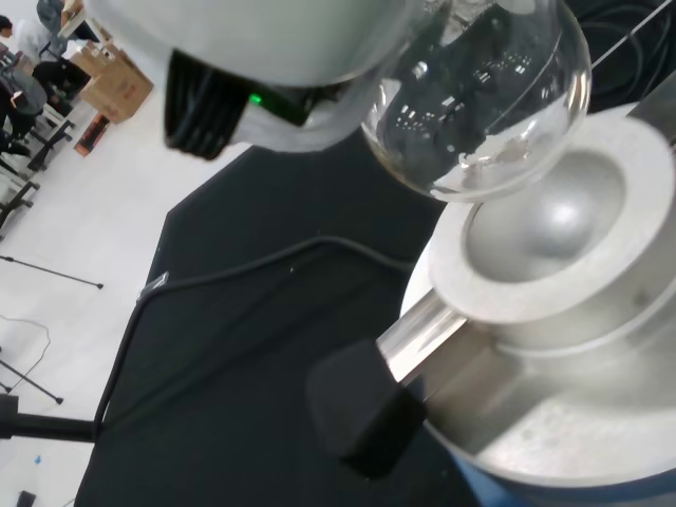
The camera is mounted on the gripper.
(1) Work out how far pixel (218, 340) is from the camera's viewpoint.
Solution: about 1.7 ft
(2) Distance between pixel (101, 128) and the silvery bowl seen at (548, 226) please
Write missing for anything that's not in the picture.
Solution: about 17.0 ft
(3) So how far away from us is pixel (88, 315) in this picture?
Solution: about 9.5 ft
